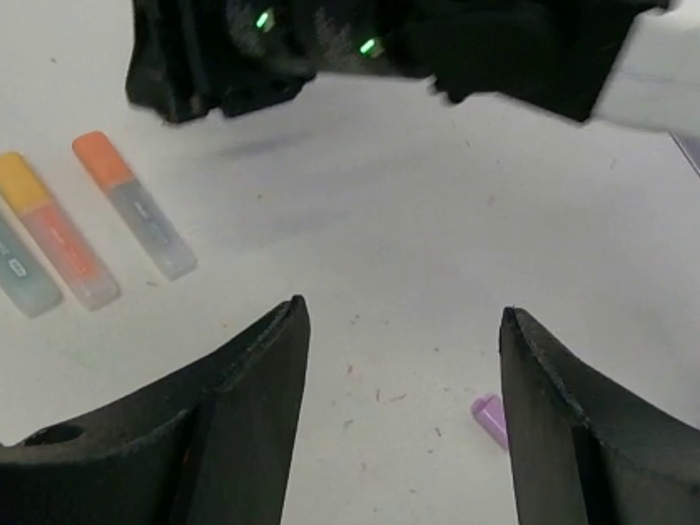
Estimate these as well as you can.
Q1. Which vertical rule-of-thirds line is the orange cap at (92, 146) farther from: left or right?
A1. Right.

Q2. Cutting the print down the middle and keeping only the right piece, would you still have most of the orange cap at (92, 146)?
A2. No.

